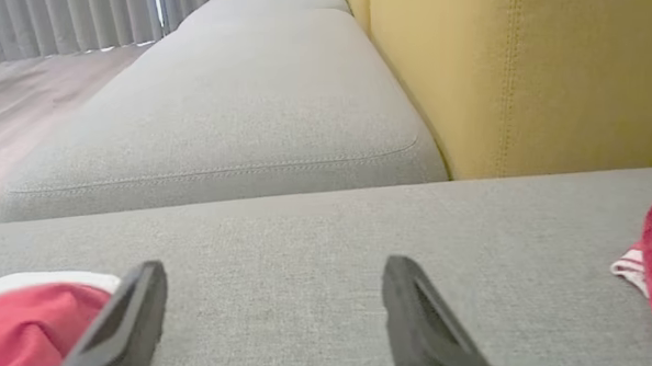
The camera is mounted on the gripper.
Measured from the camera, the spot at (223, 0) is 211.9 cm away.
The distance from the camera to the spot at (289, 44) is 105.1 cm.
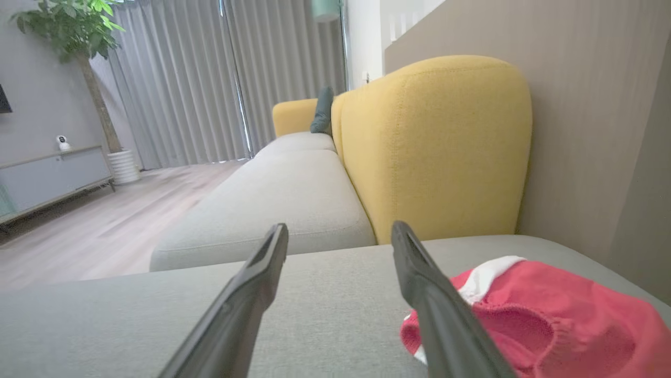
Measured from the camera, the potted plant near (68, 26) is 226.4 cm away.
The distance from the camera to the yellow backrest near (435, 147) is 48.9 cm.
